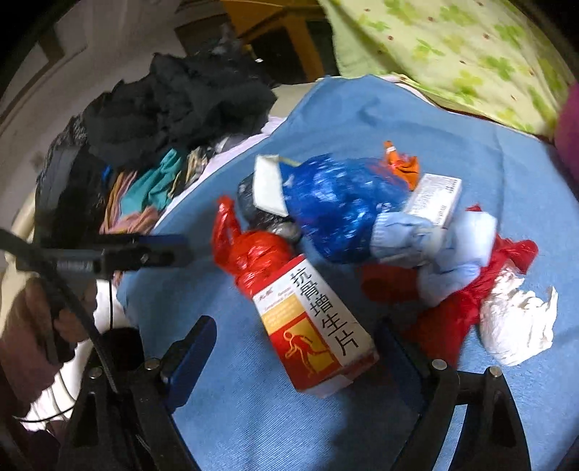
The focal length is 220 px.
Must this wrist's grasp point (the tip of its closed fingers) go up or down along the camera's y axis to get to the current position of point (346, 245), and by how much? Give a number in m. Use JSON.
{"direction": "up", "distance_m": 0.043}

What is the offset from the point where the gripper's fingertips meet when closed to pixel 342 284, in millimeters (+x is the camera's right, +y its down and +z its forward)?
(38, -13, 47)

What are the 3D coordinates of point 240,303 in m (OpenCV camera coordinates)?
(-0.049, 0.044, 0.200)

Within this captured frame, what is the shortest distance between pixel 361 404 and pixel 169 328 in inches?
8.18

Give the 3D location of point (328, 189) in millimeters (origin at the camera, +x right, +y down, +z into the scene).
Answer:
(21, -40, 131)

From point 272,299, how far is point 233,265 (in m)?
0.067

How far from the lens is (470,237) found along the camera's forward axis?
0.270 ft

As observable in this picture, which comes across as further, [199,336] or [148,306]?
[148,306]

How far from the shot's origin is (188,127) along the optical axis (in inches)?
19.63

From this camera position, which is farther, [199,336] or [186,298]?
[186,298]

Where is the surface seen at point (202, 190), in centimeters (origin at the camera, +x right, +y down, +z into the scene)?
(-18.7, -13.3, 41.6)

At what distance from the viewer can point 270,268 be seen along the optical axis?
16.3 cm

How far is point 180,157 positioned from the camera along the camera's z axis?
514 mm

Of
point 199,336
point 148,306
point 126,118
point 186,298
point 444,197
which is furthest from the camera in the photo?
point 126,118

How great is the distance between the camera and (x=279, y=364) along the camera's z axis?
0.150m

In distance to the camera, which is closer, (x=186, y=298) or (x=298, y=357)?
(x=298, y=357)

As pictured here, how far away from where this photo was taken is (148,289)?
278mm

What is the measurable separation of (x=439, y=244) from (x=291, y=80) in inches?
40.15

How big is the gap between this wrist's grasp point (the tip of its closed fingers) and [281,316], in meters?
0.017

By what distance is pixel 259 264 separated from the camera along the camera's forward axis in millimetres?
165

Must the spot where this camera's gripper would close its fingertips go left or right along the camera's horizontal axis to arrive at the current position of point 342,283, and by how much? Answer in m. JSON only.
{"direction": "right", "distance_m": 0.039}

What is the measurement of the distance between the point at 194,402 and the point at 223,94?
657mm

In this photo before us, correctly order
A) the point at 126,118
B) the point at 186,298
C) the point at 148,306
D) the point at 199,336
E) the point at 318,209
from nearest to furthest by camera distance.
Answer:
the point at 199,336, the point at 318,209, the point at 186,298, the point at 148,306, the point at 126,118

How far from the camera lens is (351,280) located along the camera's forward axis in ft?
0.576

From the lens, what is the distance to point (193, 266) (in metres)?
0.263

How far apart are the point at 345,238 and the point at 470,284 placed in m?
0.087

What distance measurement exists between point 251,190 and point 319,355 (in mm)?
191
